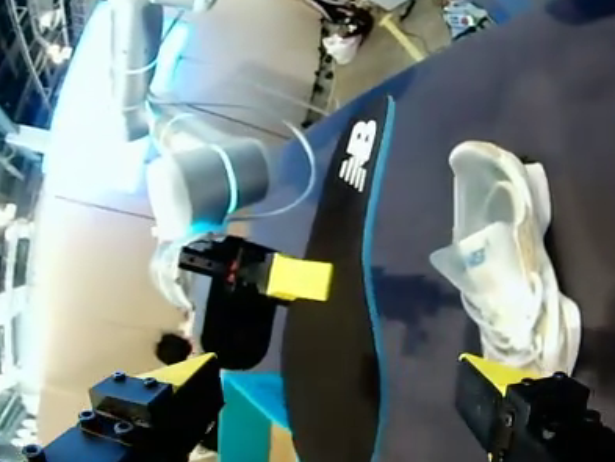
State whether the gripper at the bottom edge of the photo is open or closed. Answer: It is open.
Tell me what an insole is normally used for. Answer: It goes inside a shoe to cushion and support the foot.
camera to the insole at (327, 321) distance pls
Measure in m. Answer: 0.180 meters
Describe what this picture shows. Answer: A robot gripper with yellow-tipped fingers is above a dark surface holding a white shoe and a long black insole, with another robot arm reaching in from the side.
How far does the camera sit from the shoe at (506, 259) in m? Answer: 0.224 meters
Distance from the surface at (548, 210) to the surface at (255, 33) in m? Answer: 2.659 meters
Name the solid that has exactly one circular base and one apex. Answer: That solid is a cone.
